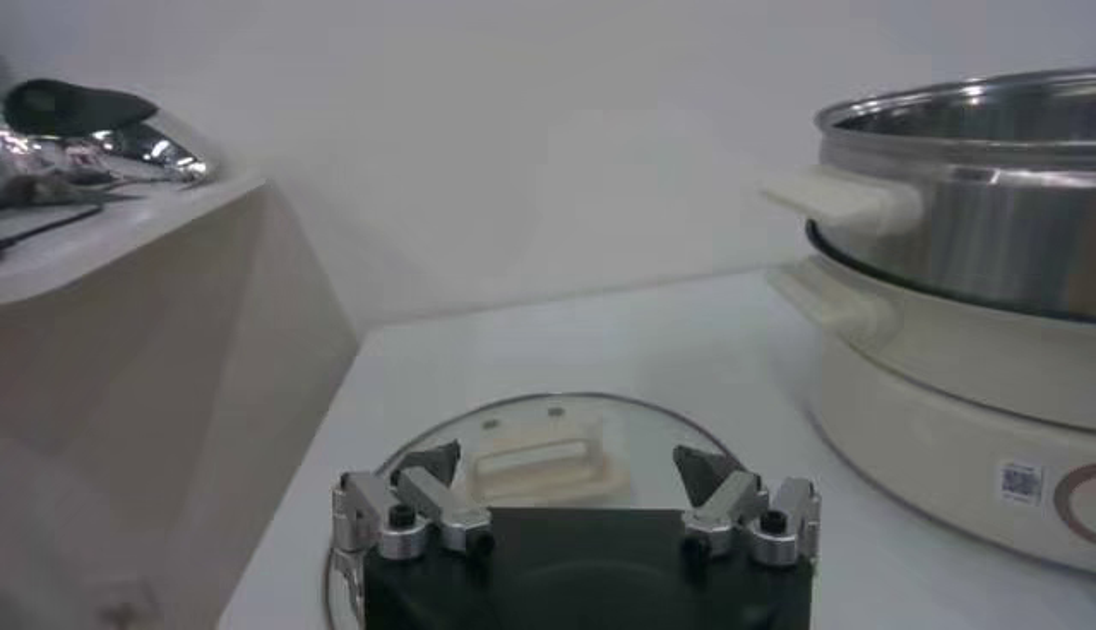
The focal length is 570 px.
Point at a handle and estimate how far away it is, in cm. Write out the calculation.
Pixel: (853, 202)
Opposite edges: (764, 182), (920, 218)
Span in the image = sqrt((920 - 764)^2 + (218 - 182)^2) = 160 px
Physical span: about 8.5 cm
Distance = focal length * physical span / span in the image = 570 * 8.5 / 160 = 30.3 cm
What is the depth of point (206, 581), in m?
0.86
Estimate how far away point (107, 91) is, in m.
0.55
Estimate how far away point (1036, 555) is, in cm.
29.0
